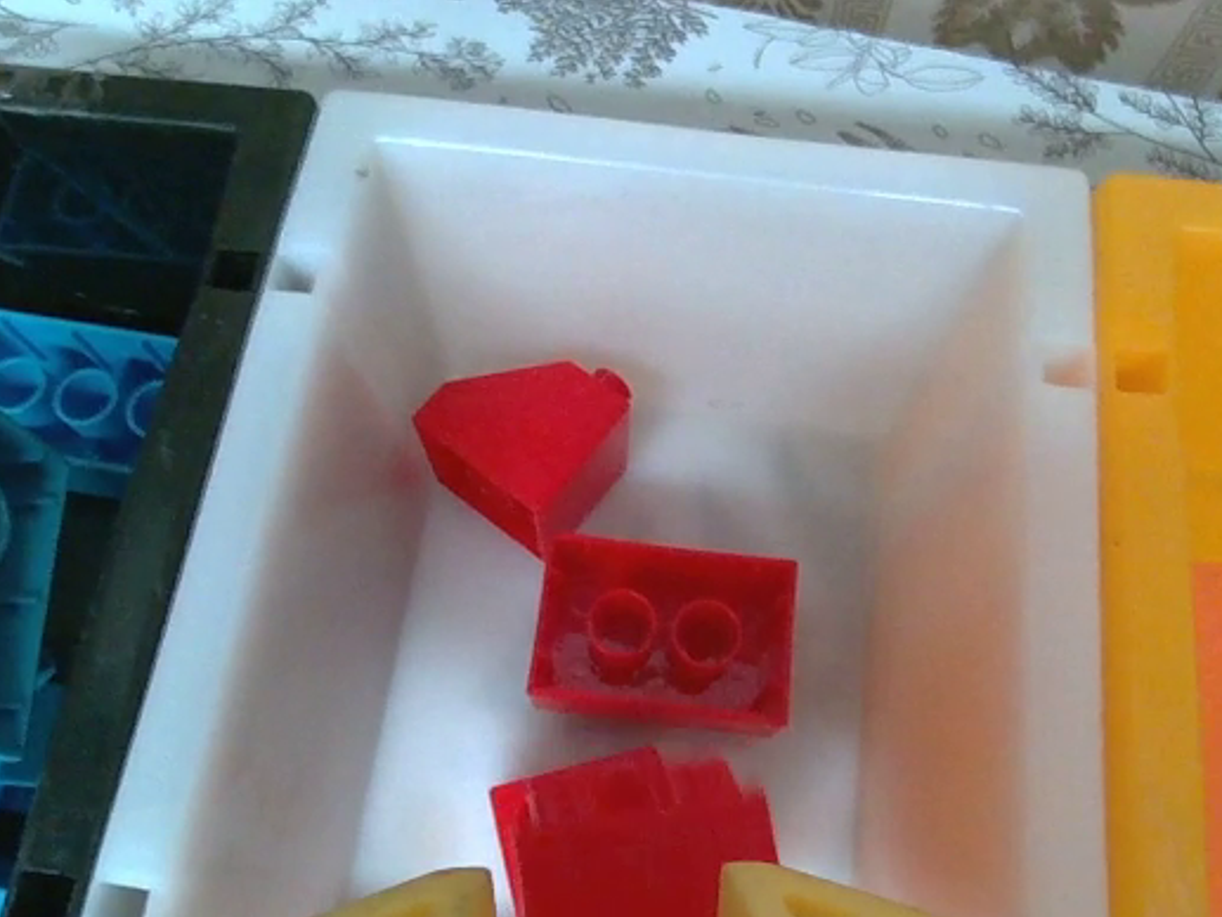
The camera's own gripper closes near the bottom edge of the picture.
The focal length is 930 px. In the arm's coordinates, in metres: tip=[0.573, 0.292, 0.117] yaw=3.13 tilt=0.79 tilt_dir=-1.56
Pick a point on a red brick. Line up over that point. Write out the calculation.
Red brick: at (634, 854)
Where the gripper would land: (611, 906)
Gap right in the picture ~ 0.003 m
Gap up in the picture ~ 0.007 m
Picture right, in the arm's axes = (cos(yaw), sin(yaw)) = (cos(3.13), sin(3.13)) = (-1.000, 0.012)
Picture up, in the arm's axes = (-sin(yaw), cos(yaw)) = (-0.012, -1.000)
Move = gap right * picture right + gap up * picture up = 0.003 * (-1.000, 0.012) + 0.007 * (-0.012, -1.000) = (-0.003, -0.007) m
Target = tip + move = (0.573, 0.292) + (-0.003, -0.007) = (0.570, 0.285) m
Length of the move = sqrt((-0.003)**2 + (-0.007)**2) = 0.008 m
Already lined up (within 0.02 m)? 0.008 < 0.02, so yes
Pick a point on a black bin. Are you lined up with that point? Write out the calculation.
Black bin: at (173, 445)
Where the gripper would land: (611, 906)
Gap right in the picture ~ -0.061 m
Gap up in the picture ~ 0.061 m
Picture right, in the arm's axes = (cos(yaw), sin(yaw)) = (cos(3.13), sin(3.13)) = (-1.000, 0.012)
Picture up, in the arm's axes = (-sin(yaw), cos(yaw)) = (-0.012, -1.000)
Move = gap right * picture right + gap up * picture up = -0.061 * (-1.000, 0.012) + 0.061 * (-0.012, -1.000) = (0.060, -0.062) m
Target = tip + move = (0.573, 0.292) + (0.060, -0.062) = (0.633, 0.230) m
Length of the move = sqrt(0.060**2 + (-0.062)**2) = 0.086 m
Lined up (within 0.02 m)? 0.086 >= 0.02, so no
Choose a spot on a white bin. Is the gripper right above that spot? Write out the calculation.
White bin: at (710, 157)
Where the gripper would land: (611, 906)
Gap right in the picture ~ 0.017 m
Gap up in the picture ~ 0.110 m
Picture right, in the arm's axes = (cos(yaw), sin(yaw)) = (cos(3.13), sin(3.13)) = (-1.000, 0.012)
Picture up, in the arm's axes = (-sin(yaw), cos(yaw)) = (-0.012, -1.000)
Move = gap right * picture right + gap up * picture up = 0.017 * (-1.000, 0.012) + 0.110 * (-0.012, -1.000) = (-0.018, -0.110) m
Target = tip + move = (0.573, 0.292) + (-0.018, -0.110) = (0.555, 0.182) m
Length of the move = sqrt((-0.018)**2 + (-0.110)**2) = 0.111 m
Lined up (within 0.02 m)? 0.111 >= 0.02, so no
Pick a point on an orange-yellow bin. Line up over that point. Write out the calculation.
Orange-yellow bin: at (1135, 582)
Where the gripper would land: (611, 906)
Gap right in the picture ~ 0.070 m
Gap up in the picture ~ 0.039 m
Picture right, in the arm's axes = (cos(yaw), sin(yaw)) = (cos(3.13), sin(3.13)) = (-1.000, 0.012)
Picture up, in the arm's axes = (-sin(yaw), cos(yaw)) = (-0.012, -1.000)
Move = gap right * picture right + gap up * picture up = 0.070 * (-1.000, 0.012) + 0.039 * (-0.012, -1.000) = (-0.070, -0.038) m
Target = tip + move = (0.573, 0.292) + (-0.070, -0.038) = (0.503, 0.254) m
Length of the move = sqrt((-0.070)**2 + (-0.038)**2) = 0.080 m
Already lined up (within 0.02 m)? 0.080 >= 0.02, so no
